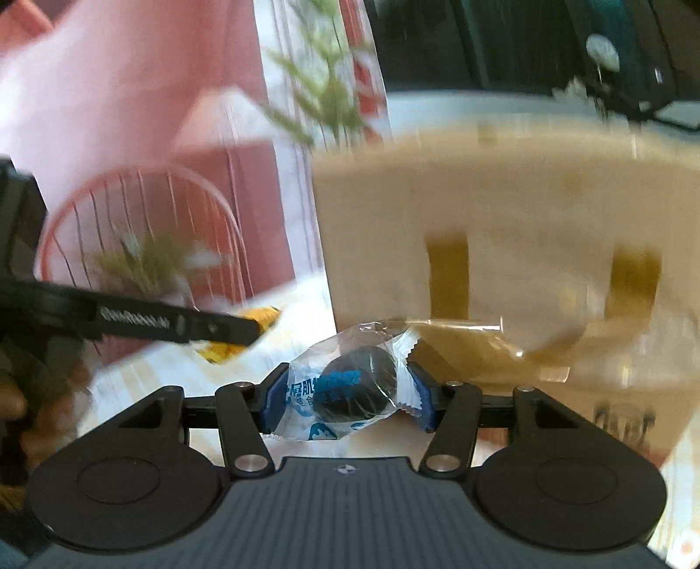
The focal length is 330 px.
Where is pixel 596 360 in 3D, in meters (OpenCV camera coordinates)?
(0.133, 0.038, 0.133)

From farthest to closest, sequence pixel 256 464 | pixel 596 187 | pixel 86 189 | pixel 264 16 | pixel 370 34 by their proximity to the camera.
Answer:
pixel 370 34 → pixel 264 16 → pixel 86 189 → pixel 596 187 → pixel 256 464

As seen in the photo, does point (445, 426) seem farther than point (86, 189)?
No

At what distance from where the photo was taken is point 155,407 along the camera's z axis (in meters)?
0.075

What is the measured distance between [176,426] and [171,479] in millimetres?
23

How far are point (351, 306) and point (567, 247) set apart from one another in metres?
0.165

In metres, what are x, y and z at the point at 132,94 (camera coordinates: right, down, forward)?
(-0.380, -0.344, 0.406)

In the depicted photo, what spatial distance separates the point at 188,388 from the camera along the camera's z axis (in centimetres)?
35.1

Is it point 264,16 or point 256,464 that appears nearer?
point 256,464

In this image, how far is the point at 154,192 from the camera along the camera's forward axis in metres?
0.482

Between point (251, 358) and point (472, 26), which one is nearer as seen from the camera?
point (251, 358)

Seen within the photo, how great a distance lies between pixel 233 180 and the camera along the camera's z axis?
582 mm

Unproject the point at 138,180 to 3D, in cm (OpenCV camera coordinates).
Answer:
(-36.0, -18.8, 45.6)

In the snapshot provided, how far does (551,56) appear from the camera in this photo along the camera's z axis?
3.536ft

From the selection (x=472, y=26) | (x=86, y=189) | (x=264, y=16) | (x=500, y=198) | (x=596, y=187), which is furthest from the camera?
(x=472, y=26)

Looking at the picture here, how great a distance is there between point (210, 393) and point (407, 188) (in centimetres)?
30.5

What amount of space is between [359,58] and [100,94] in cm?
64.9

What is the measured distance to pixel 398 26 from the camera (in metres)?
1.087

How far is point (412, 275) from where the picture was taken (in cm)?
20.7

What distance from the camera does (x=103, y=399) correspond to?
0.333 m

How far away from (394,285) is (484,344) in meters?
0.072

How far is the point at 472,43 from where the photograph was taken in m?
1.075

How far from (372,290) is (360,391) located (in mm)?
126
